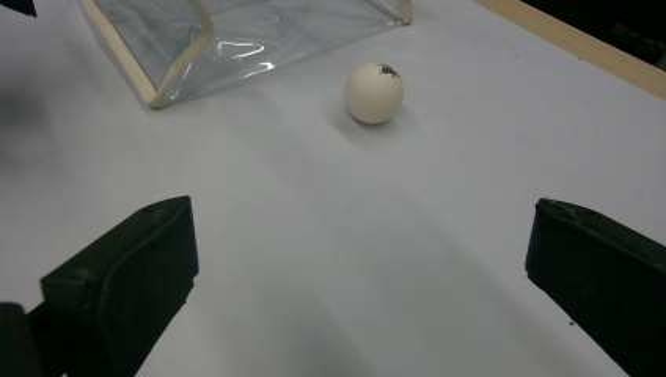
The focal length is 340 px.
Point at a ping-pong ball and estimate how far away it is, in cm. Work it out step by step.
Position in the image: (373, 88)
Opposite edges: (352, 115), (395, 71)
Span in pixels = sqrt((395 - 352)^2 + (115 - 71)^2) = 62 px
Physical span: about 3.9 cm
Depth = focal length * physical span / span in pixels = 340 * 3.9 / 62 = 21.4 cm
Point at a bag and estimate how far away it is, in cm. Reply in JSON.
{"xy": [223, 38], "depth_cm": 29.6}
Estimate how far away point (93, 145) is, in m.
0.217
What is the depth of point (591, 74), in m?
0.290
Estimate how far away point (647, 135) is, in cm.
24.7
